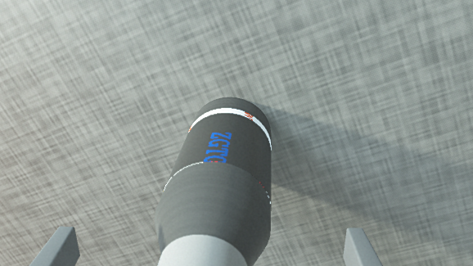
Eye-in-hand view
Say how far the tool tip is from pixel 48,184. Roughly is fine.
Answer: It measures 16 cm.
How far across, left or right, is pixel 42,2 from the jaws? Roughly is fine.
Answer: Estimate: 9 cm to the left.
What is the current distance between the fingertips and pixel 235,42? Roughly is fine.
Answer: 10 cm.
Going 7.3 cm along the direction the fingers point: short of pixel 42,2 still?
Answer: yes
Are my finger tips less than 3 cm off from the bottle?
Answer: yes
